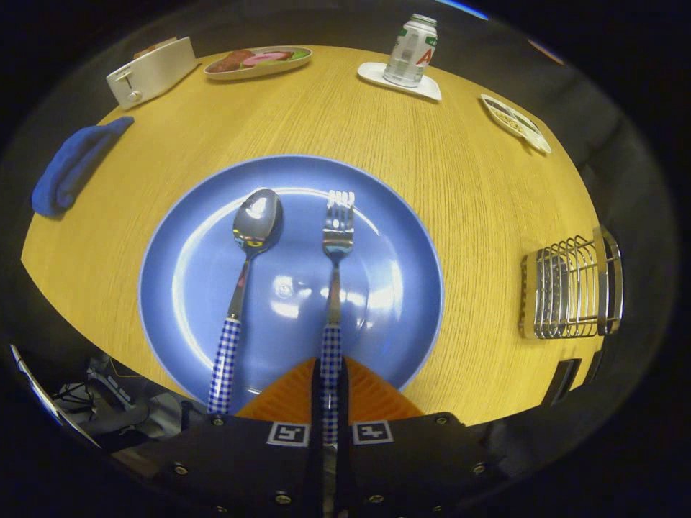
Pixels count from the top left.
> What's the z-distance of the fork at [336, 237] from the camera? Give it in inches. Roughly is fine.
7 in
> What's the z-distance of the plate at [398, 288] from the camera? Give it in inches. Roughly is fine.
6 in
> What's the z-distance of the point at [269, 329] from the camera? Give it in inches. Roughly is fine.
6 in
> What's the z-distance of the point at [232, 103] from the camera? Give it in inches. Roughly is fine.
9 in
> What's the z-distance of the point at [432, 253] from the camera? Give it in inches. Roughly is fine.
6 in
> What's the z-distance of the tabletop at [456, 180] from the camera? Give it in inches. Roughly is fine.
9 in
